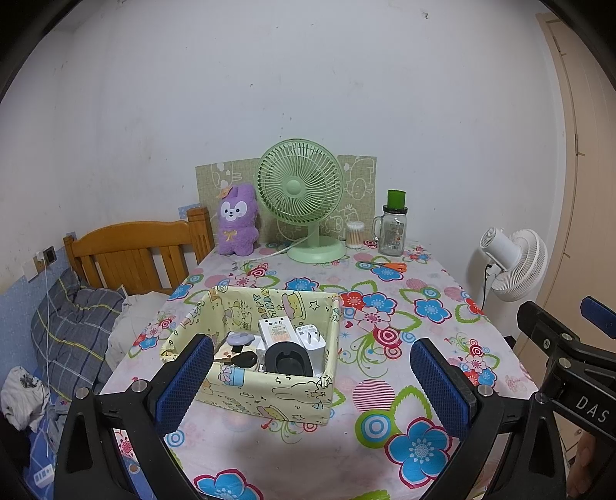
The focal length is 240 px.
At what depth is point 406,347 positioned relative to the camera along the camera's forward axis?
1.160 feet

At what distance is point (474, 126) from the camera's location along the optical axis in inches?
23.57

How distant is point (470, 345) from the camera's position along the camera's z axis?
332mm

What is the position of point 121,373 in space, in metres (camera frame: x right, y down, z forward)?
(-0.330, 0.183, 0.285)

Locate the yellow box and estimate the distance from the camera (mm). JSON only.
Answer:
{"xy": [266, 385], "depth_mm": 204}

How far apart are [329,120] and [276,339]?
657 mm

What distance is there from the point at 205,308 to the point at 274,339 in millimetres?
116

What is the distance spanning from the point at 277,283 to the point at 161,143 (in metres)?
0.676

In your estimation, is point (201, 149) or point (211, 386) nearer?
point (211, 386)

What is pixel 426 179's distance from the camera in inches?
27.84

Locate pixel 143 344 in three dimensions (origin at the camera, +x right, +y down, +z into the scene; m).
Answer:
(-0.323, 0.147, 0.356)

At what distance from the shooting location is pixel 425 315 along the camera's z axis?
0.422 m

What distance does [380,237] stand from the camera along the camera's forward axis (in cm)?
67.6

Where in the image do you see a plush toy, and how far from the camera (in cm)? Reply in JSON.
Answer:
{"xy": [237, 219], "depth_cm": 68.0}

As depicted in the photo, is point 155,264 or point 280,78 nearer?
point 280,78

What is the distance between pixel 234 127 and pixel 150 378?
2.376ft

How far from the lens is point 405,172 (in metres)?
0.701

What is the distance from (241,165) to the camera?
0.699 meters

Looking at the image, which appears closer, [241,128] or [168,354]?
[168,354]
